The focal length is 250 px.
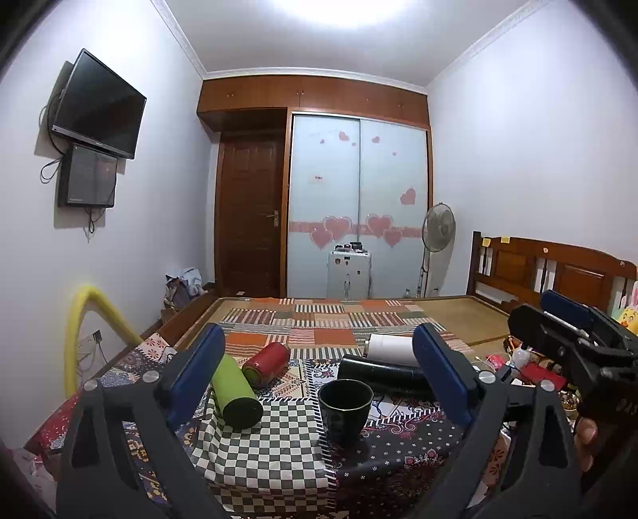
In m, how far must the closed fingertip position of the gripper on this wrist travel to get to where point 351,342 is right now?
0.943

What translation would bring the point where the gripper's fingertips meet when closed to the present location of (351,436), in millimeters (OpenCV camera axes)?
(43, 209, 139)

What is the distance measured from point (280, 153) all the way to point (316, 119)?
74.2 cm

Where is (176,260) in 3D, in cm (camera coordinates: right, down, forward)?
(-133.4, 2.8, 202.2)

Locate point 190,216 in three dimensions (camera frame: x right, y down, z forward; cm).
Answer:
(-135.3, -42.9, 230.8)

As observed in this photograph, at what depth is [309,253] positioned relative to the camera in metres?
2.381

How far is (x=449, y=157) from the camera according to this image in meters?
1.975

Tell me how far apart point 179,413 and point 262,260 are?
9.644 feet

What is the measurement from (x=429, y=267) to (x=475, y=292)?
0.669m

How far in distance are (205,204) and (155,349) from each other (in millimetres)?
2445

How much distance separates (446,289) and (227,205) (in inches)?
103.39

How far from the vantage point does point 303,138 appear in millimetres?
2218

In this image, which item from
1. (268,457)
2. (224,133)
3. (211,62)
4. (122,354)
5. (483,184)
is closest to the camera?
(268,457)

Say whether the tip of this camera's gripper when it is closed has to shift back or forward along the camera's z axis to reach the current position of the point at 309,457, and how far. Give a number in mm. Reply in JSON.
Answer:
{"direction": "forward", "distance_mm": 120}

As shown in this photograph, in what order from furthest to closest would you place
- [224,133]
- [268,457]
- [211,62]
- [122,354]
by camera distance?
[224,133] > [211,62] > [122,354] > [268,457]

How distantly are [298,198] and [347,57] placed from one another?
60.24 inches

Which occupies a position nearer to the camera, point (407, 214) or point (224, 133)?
point (407, 214)

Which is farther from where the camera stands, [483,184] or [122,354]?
[483,184]

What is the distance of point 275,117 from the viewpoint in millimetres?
2343

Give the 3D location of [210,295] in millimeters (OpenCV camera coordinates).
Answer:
(-647, 221, 1346)

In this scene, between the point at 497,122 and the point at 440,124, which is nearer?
the point at 497,122

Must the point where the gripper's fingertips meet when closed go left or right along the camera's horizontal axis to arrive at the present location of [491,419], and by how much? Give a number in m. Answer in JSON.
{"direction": "right", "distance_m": 0.051}

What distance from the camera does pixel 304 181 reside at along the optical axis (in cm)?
228.6

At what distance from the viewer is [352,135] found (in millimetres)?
2241

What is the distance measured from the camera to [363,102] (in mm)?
2151

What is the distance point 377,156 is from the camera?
2.283 meters

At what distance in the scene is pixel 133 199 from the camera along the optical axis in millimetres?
1260
